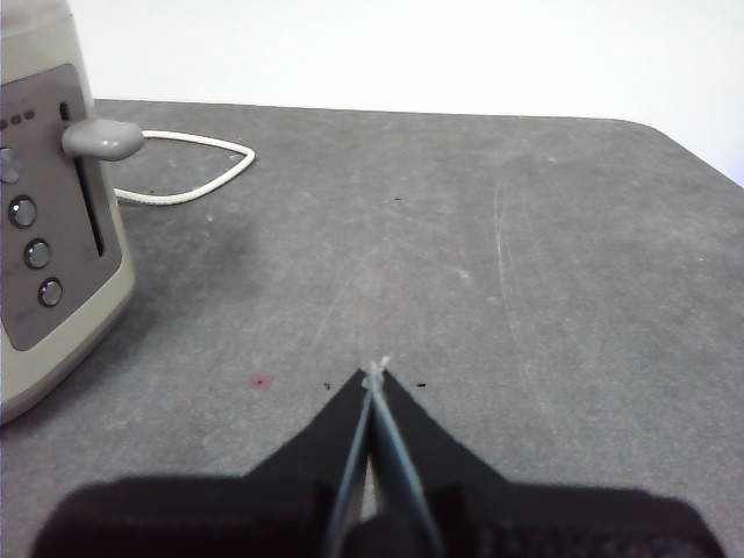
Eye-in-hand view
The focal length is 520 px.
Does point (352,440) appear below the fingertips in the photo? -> Yes.
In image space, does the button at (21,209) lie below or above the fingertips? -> Above.
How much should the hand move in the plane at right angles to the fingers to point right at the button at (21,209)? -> Left by 5.9 in and up by 0.8 in.
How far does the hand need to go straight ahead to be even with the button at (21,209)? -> 3.9 in.
